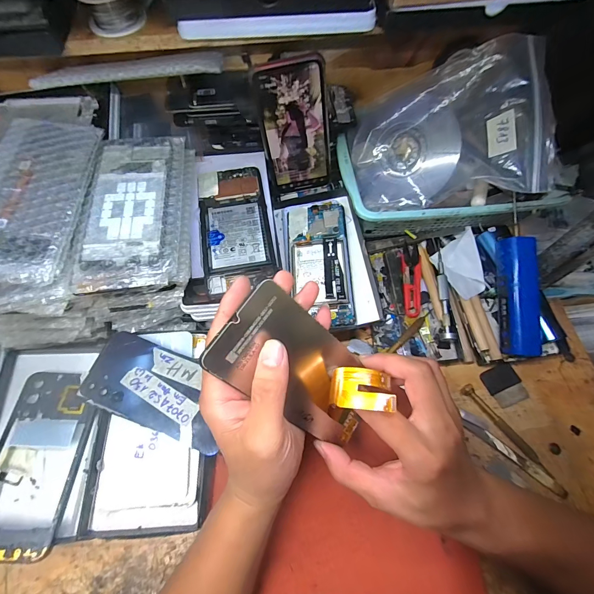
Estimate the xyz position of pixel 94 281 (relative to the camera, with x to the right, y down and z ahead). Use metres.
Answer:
(-0.176, -0.013, 0.278)

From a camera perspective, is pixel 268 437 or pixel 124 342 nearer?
pixel 268 437

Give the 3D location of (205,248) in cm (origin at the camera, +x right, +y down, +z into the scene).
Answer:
(-9.7, -5.1, 34.0)

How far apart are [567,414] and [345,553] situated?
10.77 inches

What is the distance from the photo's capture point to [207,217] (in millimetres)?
354

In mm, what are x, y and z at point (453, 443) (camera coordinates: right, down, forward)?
(113, 106, 232)

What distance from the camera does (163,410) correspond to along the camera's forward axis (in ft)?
1.038

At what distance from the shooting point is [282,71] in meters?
0.312

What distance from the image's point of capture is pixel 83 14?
0.962 ft

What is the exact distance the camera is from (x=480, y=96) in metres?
0.326

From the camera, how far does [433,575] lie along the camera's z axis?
289mm

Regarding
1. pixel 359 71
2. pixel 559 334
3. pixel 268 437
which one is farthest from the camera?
pixel 359 71

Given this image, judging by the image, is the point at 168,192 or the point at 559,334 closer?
the point at 168,192

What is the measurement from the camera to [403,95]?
0.371 meters

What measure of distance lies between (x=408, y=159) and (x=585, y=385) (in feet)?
1.054

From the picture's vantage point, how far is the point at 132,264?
0.910ft

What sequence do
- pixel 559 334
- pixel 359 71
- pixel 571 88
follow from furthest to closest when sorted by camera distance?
pixel 571 88 > pixel 359 71 > pixel 559 334

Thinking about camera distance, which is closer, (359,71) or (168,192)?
(168,192)

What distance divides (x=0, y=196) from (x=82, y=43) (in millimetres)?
160

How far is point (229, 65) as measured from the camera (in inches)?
14.89

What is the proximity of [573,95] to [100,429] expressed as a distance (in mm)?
873

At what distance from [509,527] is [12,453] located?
442 mm

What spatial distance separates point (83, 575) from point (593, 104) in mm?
931
